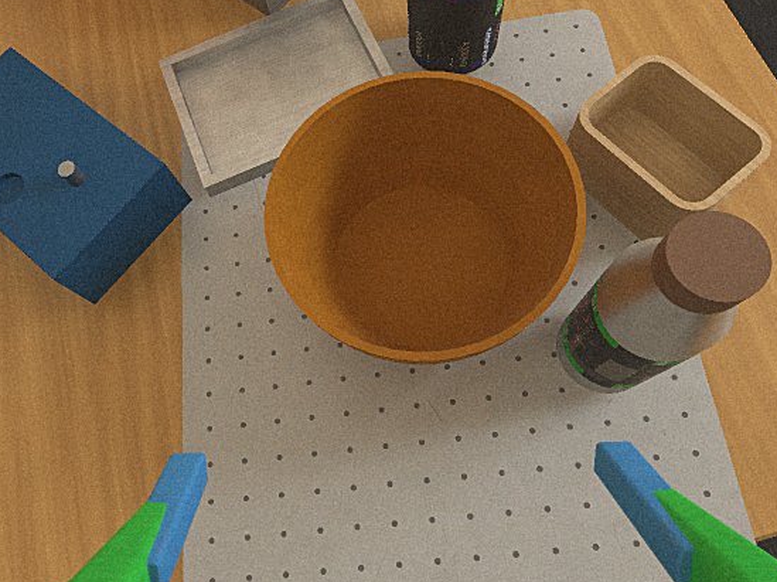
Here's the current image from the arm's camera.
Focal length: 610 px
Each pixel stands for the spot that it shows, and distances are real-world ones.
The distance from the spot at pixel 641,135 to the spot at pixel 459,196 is 105 mm.
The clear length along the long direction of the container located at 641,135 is 69 mm.
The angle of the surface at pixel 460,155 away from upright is 18°.
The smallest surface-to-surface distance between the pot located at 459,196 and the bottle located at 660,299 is 10 mm.
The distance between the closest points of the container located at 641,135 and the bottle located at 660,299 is 39 mm.
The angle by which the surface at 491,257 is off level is 0°.
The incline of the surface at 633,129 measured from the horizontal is 0°.
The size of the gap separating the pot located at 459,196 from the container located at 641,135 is 33 mm.
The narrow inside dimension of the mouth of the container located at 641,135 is 51 mm.
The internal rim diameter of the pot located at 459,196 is 129 mm.
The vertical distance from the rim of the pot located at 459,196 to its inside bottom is 71 mm.
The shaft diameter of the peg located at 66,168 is 9 mm.
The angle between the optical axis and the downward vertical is 19°.
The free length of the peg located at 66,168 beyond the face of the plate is 11 mm.
